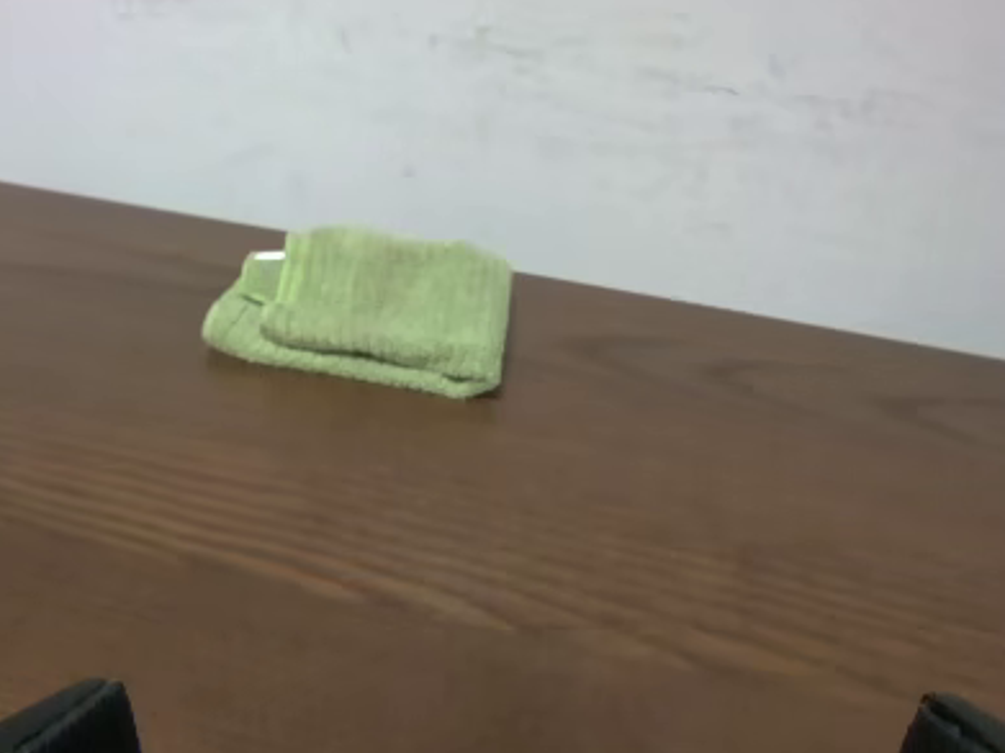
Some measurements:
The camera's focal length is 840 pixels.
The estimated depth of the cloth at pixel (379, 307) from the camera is 482 millimeters.
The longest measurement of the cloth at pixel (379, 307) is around 159 millimeters.
